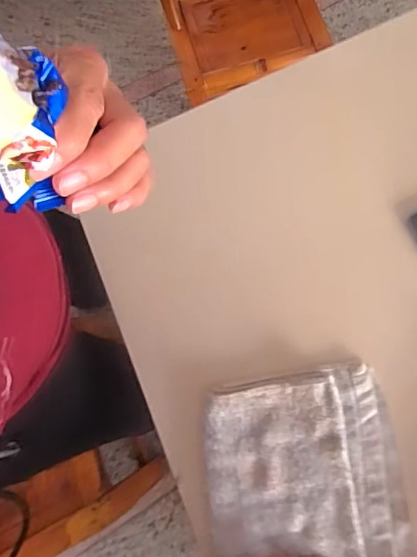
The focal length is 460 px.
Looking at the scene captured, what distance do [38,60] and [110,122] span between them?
0.05m

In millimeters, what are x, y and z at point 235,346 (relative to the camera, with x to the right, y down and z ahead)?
(40, 73, 600)

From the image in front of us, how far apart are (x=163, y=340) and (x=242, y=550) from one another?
22.7cm

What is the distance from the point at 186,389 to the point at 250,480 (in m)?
0.12

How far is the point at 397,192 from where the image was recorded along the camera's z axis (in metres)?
0.56

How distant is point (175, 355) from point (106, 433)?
7.74 inches

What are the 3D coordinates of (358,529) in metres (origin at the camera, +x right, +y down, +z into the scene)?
(0.158, 0.240, 0.512)

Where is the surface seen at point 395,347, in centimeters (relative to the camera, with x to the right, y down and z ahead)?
(22.4, 7.7, 54.4)

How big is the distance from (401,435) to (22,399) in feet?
1.24

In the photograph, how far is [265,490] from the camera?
538 millimetres

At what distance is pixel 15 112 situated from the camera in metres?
0.20

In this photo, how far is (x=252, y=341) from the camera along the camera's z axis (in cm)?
59.7

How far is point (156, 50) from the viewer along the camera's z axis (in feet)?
4.54

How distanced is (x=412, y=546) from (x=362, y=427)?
4.54 inches

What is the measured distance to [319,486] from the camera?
0.53m

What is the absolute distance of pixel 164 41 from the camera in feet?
4.52

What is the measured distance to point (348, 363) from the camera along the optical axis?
0.54 m

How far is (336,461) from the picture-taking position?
521 mm
